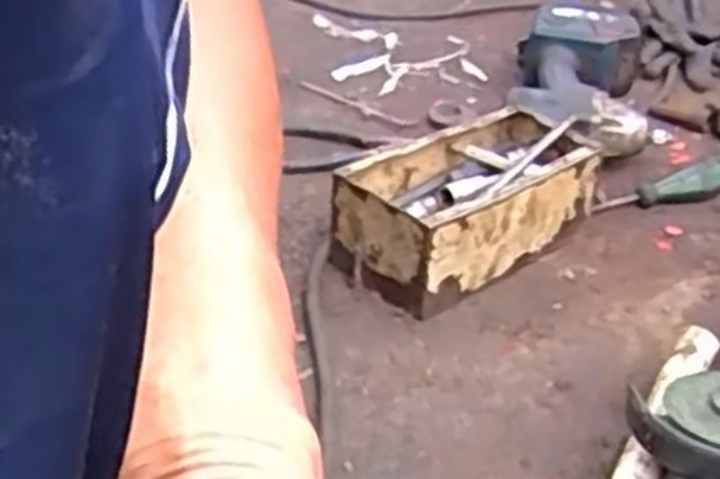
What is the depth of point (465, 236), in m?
0.784
